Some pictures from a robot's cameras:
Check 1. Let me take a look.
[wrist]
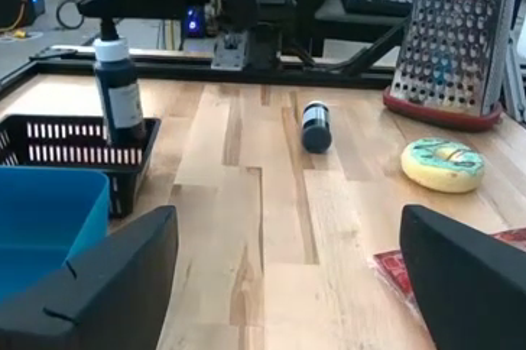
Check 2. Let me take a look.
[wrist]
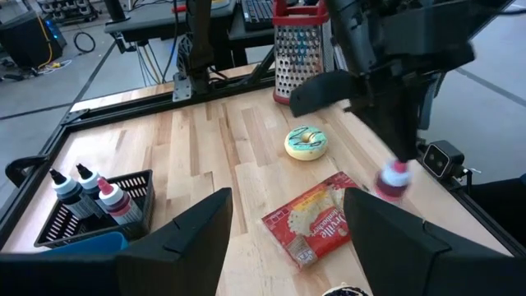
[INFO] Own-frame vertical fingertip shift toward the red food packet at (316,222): down
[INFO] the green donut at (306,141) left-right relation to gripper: right
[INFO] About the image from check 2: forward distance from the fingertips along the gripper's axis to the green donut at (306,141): 39 centimetres
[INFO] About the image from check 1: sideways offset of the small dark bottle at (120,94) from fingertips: left: 12 centimetres
